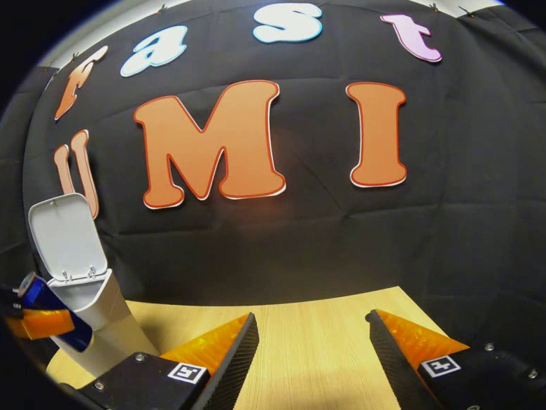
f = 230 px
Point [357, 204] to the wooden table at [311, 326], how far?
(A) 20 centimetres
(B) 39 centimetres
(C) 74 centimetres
B
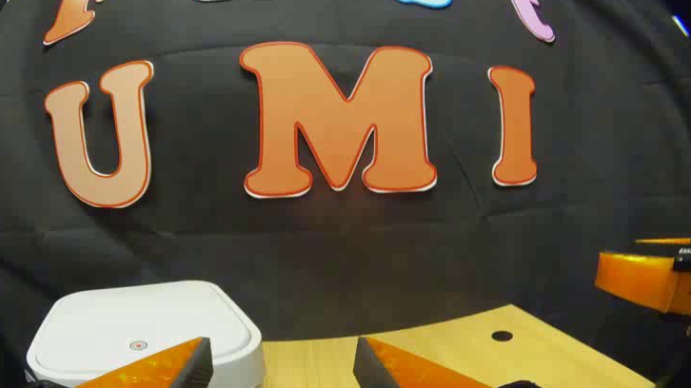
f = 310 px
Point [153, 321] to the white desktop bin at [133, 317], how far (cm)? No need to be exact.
3 centimetres.
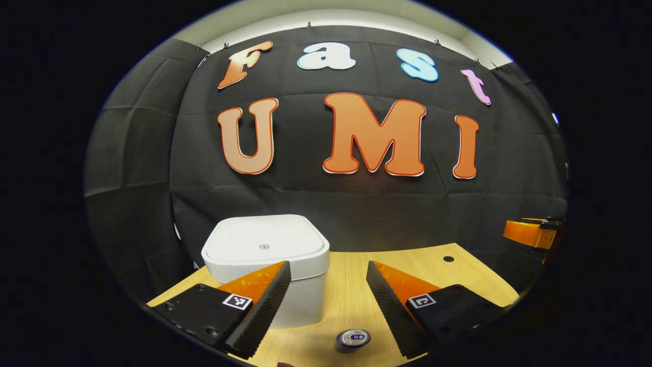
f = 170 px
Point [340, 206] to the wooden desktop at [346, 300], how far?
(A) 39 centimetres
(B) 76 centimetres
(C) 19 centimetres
A
